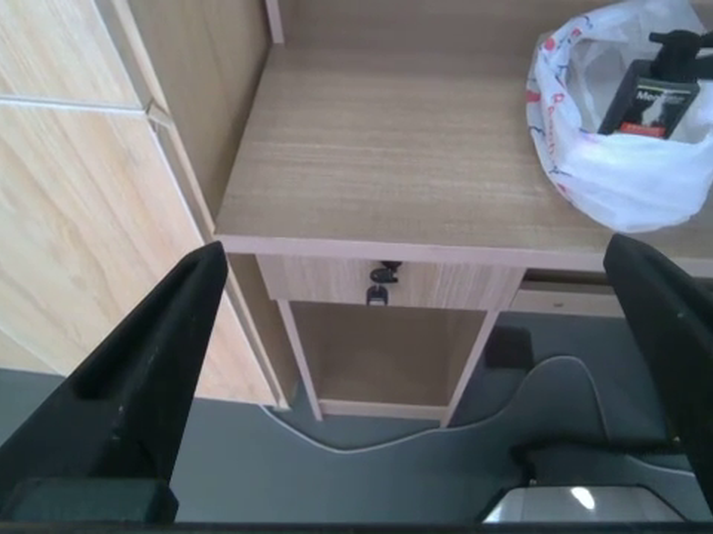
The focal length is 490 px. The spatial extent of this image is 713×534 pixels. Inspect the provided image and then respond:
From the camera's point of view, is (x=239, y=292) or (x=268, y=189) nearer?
(x=268, y=189)

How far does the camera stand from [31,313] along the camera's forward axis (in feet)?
2.55

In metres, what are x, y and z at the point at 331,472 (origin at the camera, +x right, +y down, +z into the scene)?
(-0.051, 0.425, 1.012)

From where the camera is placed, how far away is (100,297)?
698 mm

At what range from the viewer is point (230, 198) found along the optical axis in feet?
1.64

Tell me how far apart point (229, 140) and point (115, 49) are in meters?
0.21

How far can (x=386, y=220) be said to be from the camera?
480 mm

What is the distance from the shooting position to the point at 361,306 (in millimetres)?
1089

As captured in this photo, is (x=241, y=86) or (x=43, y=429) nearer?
(x=43, y=429)

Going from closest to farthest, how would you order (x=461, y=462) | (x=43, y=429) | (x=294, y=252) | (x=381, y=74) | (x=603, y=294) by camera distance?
(x=43, y=429)
(x=294, y=252)
(x=603, y=294)
(x=381, y=74)
(x=461, y=462)

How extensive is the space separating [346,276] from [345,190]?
0.301 ft

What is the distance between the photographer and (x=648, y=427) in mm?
1045

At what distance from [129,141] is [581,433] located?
3.358 ft

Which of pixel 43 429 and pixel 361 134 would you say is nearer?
pixel 43 429

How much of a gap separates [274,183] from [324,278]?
0.11 meters

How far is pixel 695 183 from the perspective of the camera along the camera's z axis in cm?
42.7

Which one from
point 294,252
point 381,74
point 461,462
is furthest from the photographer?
point 461,462

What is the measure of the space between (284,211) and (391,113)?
0.611ft

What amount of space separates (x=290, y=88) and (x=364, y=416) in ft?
2.40

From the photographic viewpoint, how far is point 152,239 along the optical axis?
561 millimetres

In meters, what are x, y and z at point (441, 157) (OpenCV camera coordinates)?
(0.091, -0.116, 0.530)

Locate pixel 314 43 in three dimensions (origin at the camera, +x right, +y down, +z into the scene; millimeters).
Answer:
(-56, -293, 654)

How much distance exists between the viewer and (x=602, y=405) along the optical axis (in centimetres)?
107.6
